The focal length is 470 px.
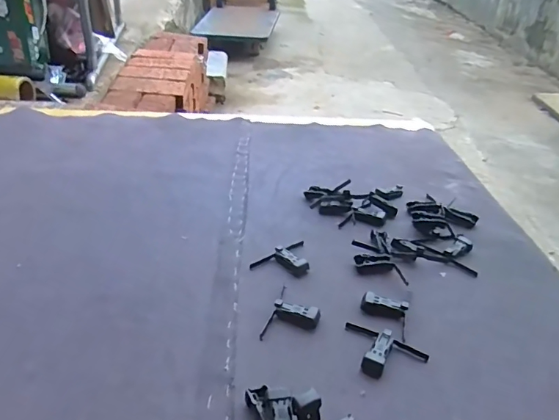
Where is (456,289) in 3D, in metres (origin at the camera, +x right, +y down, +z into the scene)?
(0.209, 0.094, 0.552)

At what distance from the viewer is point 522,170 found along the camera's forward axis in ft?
5.896

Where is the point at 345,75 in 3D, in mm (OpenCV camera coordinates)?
(367, -741, 2585)

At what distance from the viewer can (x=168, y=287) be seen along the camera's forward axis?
0.527m

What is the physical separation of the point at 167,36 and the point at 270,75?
768 mm

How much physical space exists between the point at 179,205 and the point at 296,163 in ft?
0.779

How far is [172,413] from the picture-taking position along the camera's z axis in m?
0.393

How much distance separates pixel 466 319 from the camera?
51.4 cm

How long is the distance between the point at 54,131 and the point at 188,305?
1.757 feet

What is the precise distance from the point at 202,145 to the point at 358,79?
6.173 feet

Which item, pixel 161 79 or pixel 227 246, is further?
pixel 161 79

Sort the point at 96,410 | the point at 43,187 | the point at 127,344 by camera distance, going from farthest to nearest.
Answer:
the point at 43,187, the point at 127,344, the point at 96,410

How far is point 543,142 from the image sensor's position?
2013 mm

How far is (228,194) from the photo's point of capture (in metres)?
0.703

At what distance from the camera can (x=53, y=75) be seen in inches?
49.44

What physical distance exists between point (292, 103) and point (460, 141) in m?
0.778

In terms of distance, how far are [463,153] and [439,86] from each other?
0.783 metres

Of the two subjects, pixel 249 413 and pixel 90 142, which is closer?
pixel 249 413

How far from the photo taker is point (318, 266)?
0.568 metres

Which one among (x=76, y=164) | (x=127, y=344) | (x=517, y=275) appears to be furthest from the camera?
(x=76, y=164)

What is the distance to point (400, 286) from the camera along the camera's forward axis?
21.52 inches

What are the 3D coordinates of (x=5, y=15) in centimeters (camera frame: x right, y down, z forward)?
(-68.1, -48.4, 116.1)

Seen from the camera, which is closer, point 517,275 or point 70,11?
point 517,275
